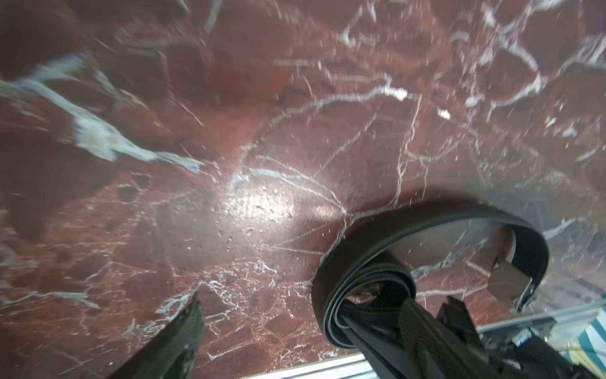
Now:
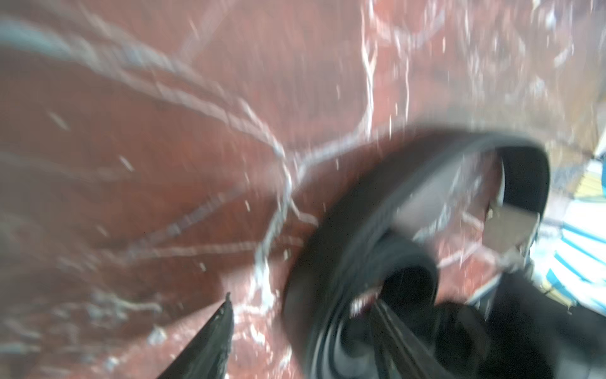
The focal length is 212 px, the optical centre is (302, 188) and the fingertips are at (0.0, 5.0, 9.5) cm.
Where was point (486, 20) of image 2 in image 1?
[495, 142]
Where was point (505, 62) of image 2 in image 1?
[515, 163]
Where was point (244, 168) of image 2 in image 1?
[326, 218]
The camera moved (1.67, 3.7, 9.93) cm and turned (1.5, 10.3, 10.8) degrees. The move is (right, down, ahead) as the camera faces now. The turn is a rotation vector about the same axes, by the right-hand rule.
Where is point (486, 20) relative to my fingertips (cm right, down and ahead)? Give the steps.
Match in image 1: (495, 142)
Lens distortion: small
Corrected for the turn = (495, 142) rotated by (-1.5, -10.3, -10.8) degrees = (424, 126)
Disparity in y = 126 − 20 = 106 px
Pixels from centre = 126 − 188 = -62 px
Depth = (focal length × move down − pixels from centre × move ahead) / disparity = (212 × 3.7 − (-62) × 9.93) / 106 = (784.4 − (-615.66)) / 106 = 1400.06 / 106 = 13.2 cm
Right of the camera ≈ 11.5 cm
Down from the camera ≈ -9.8 cm
Offset = (right, down, depth) − fingertips = (11.5, -9.8, 13.2) − (0.0, 5.0, 9.5) = (11.5, -14.8, 3.7) cm
Between the fingers? no
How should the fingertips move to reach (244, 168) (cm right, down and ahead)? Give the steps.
Match in image 1: (326, 218)
Lens distortion: small, but non-square pixels can throw off triangulation
Depth ≈ 9.1 cm
Right of the camera = (x − centre x) × depth / focal length = (244 − 302) × 9.1 / 212 = -2.5 cm
Down from the camera = (y − centre y) × depth / focal length = (168 − 188) × 9.1 / 212 = -0.9 cm
Offset = (right, down, depth) − fingertips = (-2.5, -0.9, 9.1) − (0.0, 5.0, 9.5) = (-2.5, -5.9, -0.4) cm
Between the fingers? no
